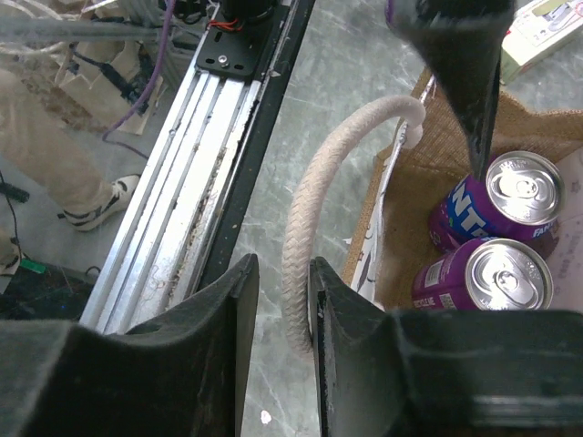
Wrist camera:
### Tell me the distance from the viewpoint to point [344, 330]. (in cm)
Roughly 6.6cm.

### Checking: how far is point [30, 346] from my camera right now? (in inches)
1.3in, roughly.

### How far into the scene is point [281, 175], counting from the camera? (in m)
Close to 0.374m.

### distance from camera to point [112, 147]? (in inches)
It's roughly 50.1in from the lens.

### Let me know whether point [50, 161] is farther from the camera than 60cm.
yep

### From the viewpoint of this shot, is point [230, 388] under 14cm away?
yep

